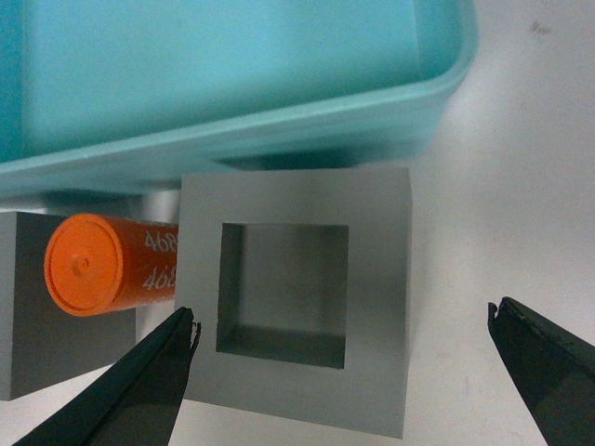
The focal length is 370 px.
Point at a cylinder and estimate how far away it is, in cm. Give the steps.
Position in the image: (94, 265)
Edges: (108, 312), (112, 218)
Size in the image = sqrt((112 - 108)^2 + (312 - 218)^2) = 94 px
Real size ≈ 4.3 cm
Depth = focal length * real size / size in the image = 370 * 4.3 / 94 = 16.9 cm
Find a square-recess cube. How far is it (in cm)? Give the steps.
Position in the image: (381, 242)
Edges: (289, 418), (295, 172)
Size in the image = sqrt((295 - 289)^2 + (418 - 172)^2) = 246 px
Real size ≈ 8.9 cm
Depth = focal length * real size / size in the image = 370 * 8.9 / 246 = 13.4 cm
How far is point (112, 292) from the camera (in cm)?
16.0
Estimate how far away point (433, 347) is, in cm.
19.5
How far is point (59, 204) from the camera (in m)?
0.25
